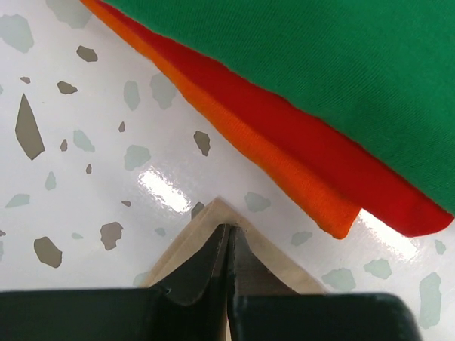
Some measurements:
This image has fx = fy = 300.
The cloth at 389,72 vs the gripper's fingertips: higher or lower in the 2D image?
higher

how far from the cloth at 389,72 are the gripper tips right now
4.0 inches

